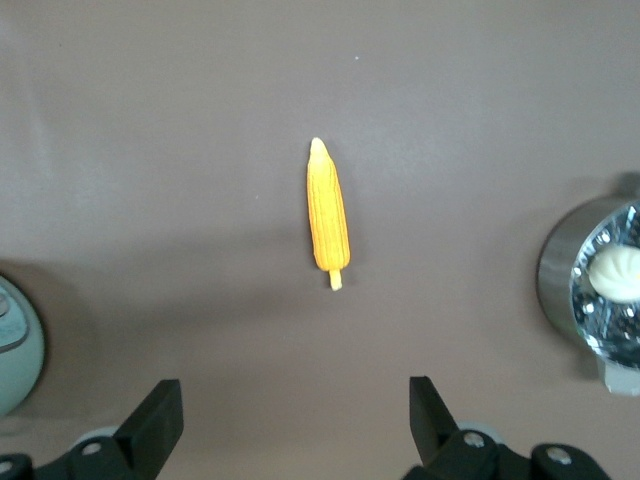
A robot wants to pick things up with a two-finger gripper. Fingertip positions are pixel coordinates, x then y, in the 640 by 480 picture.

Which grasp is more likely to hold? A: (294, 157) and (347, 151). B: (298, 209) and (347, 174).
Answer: B

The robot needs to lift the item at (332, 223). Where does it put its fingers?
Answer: [[302, 218], [351, 212]]

